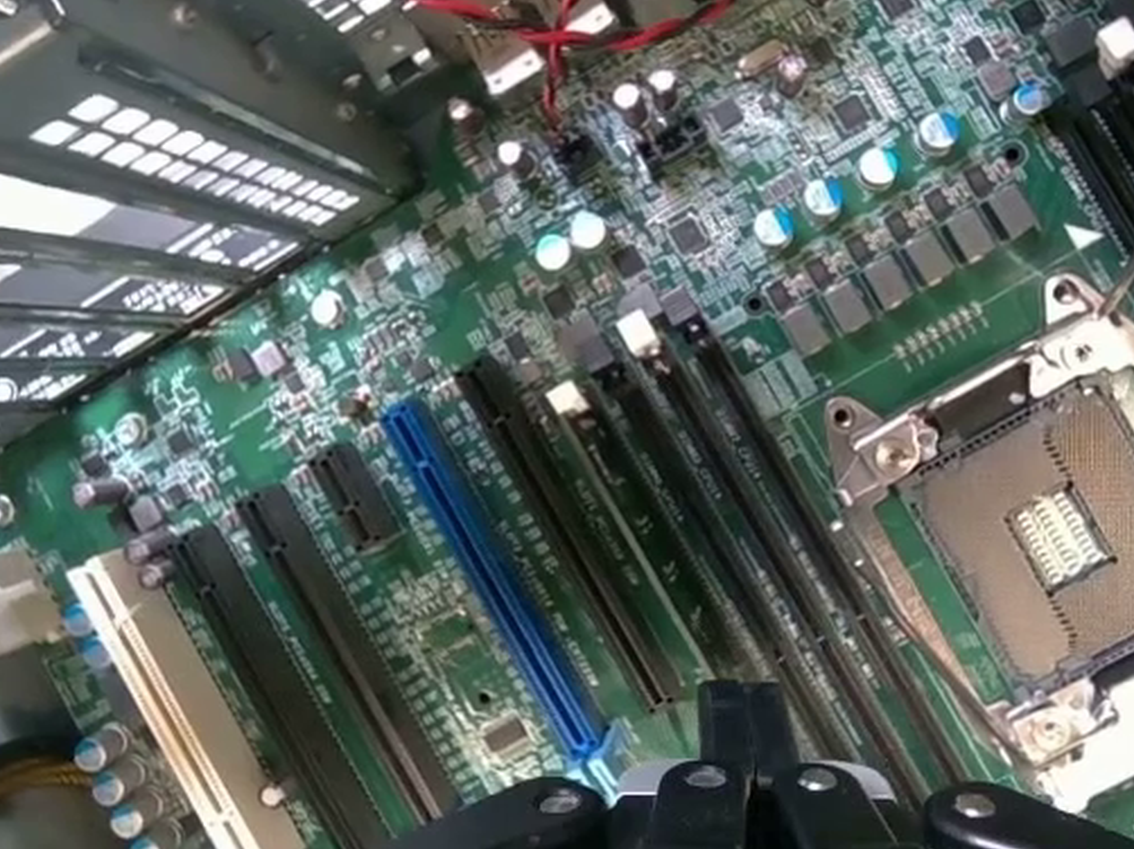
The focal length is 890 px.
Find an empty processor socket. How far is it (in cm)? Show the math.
Position in the image: (1067, 540)
Edge pixels: (1012, 421), (1132, 649)
Span in pixels = √((1132 − 1012)² + (649 − 421)²) = 258 px
Actual span ≈ 5.7 cm
Depth = focal length × actual span ÷ span in pixels = 890 × 5.7 ÷ 258 = 19.7 cm
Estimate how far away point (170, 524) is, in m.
0.219
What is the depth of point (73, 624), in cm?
21.2
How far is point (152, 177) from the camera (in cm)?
14.3
